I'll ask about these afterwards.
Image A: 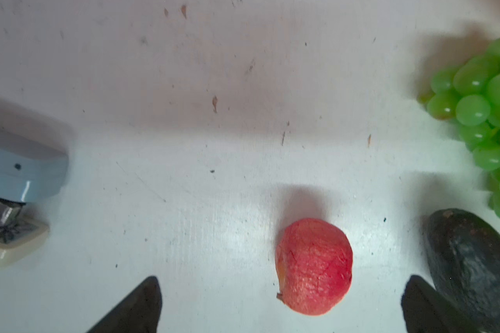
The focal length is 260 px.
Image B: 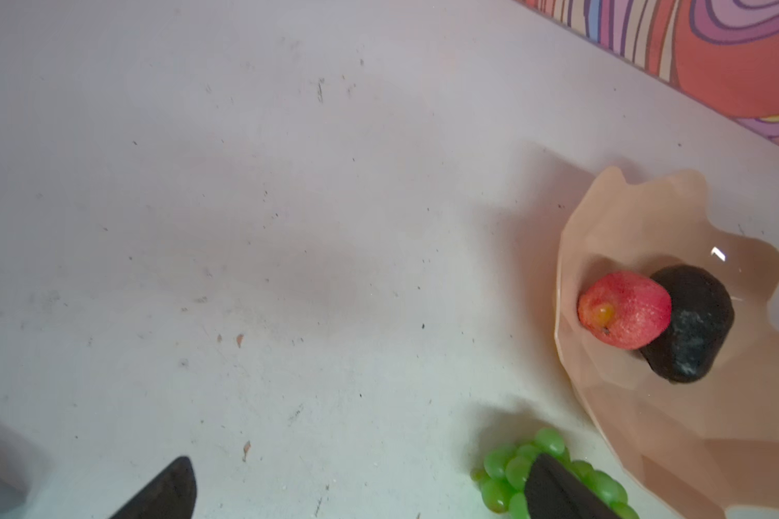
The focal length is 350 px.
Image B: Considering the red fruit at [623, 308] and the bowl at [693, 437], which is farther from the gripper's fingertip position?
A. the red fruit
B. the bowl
B
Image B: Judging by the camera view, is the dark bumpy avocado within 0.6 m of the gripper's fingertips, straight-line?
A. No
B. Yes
B
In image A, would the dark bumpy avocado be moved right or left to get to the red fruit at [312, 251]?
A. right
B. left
B
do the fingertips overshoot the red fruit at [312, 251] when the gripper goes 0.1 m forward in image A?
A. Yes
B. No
A
